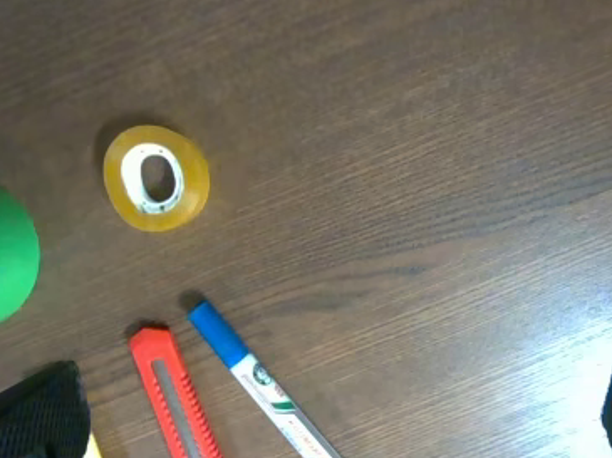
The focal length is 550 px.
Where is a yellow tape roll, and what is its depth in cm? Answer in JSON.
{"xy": [145, 141], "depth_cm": 29.0}
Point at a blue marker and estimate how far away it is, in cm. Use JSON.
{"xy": [279, 408], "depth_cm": 30.1}
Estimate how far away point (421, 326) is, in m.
0.31
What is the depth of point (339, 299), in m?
0.31
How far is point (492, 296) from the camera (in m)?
0.31
